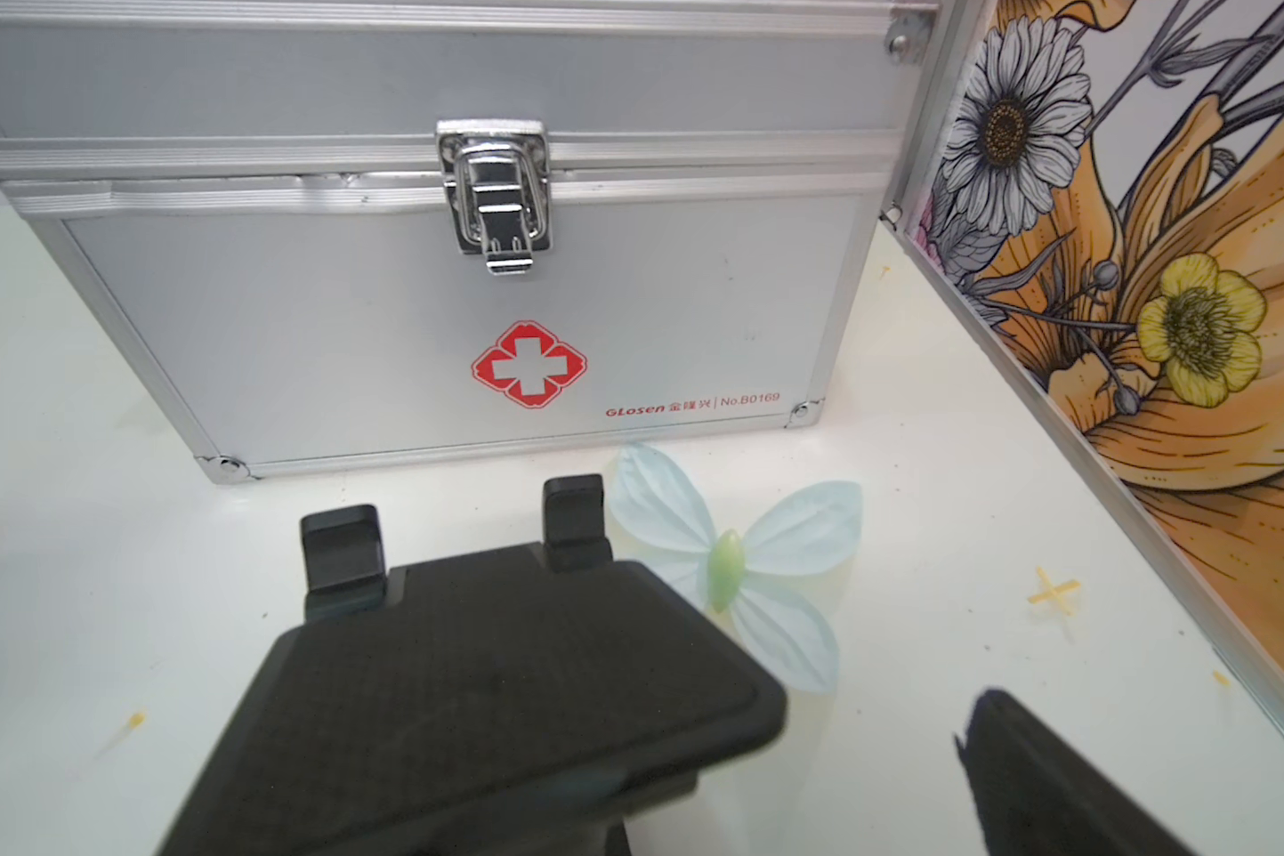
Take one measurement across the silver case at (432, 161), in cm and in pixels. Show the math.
True size ≈ 25.2 cm
Edges: (14, 202), (908, 115)
Apparent size = √((908 − 14)² + (202 − 115)²) = 898 px
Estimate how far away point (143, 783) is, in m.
0.165
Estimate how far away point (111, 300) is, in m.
0.179
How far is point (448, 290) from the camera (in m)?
0.197
